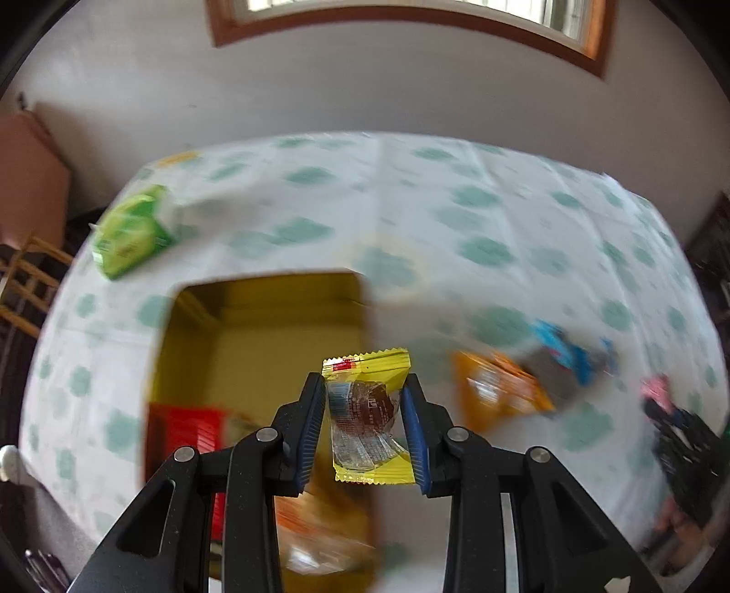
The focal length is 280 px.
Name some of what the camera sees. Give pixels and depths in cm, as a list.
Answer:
- yellow-edged snack packet (367, 418): 11.1 cm
- orange-toned wrapper (319, 534): 12.9 cm
- blue-ended packet (566, 351): 19.3 cm
- open box (256, 329): 24.6 cm
- orange packet (502, 392): 18.4 cm
- green packet (132, 230): 26.9 cm

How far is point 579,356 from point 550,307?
0.210ft

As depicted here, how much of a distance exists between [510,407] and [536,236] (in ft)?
0.735

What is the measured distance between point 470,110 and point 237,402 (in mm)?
1178

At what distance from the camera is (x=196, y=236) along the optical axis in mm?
316

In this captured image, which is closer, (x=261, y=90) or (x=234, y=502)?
(x=234, y=502)

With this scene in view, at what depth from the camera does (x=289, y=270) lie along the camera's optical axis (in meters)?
0.280

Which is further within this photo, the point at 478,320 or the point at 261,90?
the point at 261,90

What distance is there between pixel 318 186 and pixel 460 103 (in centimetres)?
89.1

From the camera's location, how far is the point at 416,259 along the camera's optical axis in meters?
0.281

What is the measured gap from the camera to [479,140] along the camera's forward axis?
93.5 centimetres

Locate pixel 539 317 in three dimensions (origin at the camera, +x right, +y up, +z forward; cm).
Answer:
(17.6, -0.7, 24.3)

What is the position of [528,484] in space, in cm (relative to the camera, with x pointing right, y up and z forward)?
(4.4, -4.6, 5.5)

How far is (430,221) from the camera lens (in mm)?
309

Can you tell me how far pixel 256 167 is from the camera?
1.270 ft

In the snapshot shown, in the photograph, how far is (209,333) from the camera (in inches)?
9.62

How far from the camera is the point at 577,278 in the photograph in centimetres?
26.6

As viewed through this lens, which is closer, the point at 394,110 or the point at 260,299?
the point at 260,299
